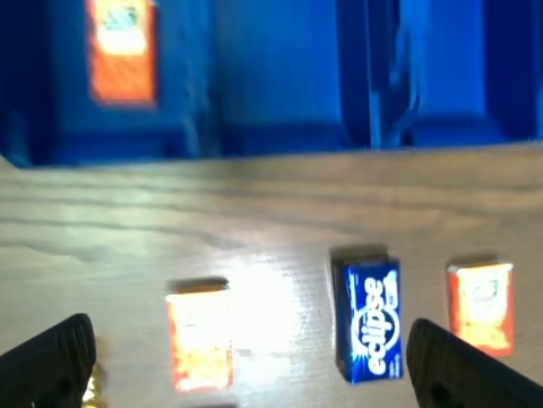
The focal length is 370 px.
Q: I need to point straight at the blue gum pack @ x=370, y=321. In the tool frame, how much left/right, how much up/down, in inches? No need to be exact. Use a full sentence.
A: To center the blue gum pack @ x=370, y=321 on the tool axis, the gripper moves 3 in to the right and 4 in down.
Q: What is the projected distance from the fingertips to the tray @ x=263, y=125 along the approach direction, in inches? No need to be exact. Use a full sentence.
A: In the pointing direction, the distance still to close between the jaws and the tray @ x=263, y=125 is 6 in.
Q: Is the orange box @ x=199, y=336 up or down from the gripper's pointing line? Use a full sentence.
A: To aim directly at the orange box @ x=199, y=336, the end effector must shift, in its own frame, down.
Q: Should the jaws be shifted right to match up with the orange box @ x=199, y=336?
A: no
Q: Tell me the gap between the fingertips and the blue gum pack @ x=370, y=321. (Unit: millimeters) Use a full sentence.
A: The Euclidean distance from the gripper fingertips to the blue gum pack @ x=370, y=321 is 159 mm.
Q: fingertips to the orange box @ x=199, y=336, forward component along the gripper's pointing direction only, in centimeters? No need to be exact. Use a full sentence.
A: Projected onto the approach axis, the distance from the fingertips to the orange box @ x=199, y=336 comes to 10 cm.
